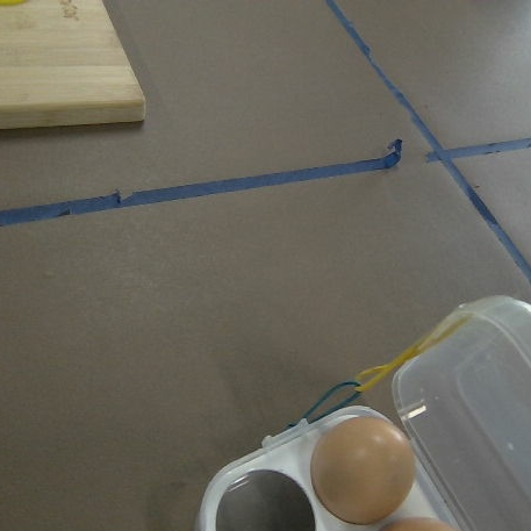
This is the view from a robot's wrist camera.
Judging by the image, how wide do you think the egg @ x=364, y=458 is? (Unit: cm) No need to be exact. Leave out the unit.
4

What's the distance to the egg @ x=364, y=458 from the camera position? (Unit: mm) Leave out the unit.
225

